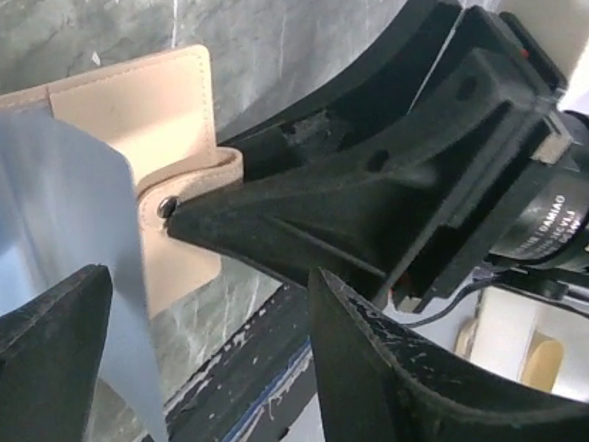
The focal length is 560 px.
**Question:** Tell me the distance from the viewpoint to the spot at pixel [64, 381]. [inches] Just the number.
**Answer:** 4.3

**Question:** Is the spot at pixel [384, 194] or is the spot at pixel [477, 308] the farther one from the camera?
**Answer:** spot at pixel [477, 308]

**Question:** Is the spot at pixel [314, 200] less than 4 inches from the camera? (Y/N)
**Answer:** N

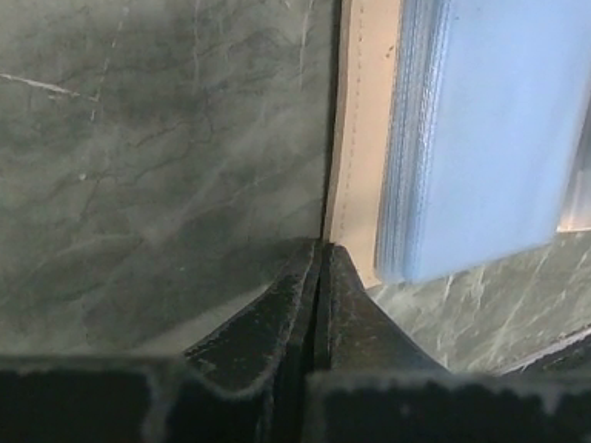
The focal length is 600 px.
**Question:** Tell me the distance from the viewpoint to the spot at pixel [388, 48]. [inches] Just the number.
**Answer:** 5.0

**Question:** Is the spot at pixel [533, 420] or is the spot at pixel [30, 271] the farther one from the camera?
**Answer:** spot at pixel [30, 271]

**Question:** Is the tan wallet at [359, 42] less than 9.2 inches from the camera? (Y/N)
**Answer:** Y

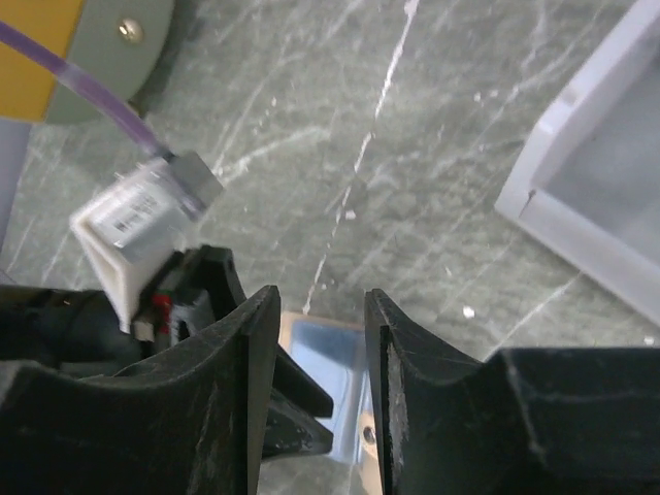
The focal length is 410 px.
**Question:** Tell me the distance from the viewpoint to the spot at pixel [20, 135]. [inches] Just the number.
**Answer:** 21.9

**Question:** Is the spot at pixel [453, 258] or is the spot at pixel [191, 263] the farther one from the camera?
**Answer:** spot at pixel [453, 258]

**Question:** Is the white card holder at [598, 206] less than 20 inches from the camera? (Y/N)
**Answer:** Y

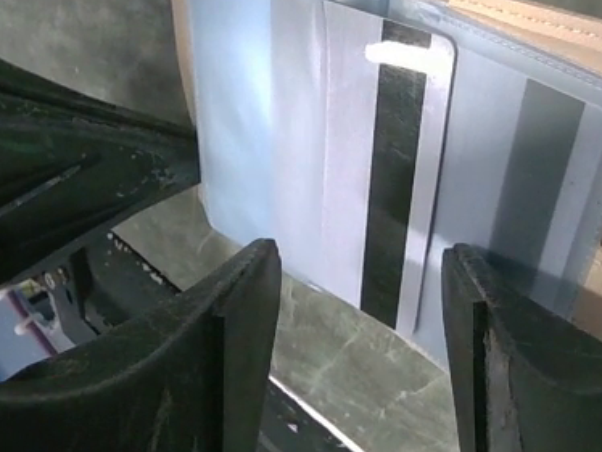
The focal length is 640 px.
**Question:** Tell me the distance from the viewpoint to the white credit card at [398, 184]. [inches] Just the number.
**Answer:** 6.0

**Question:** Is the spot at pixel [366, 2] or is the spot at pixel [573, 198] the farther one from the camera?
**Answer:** spot at pixel [366, 2]

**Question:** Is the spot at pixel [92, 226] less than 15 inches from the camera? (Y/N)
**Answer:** Y

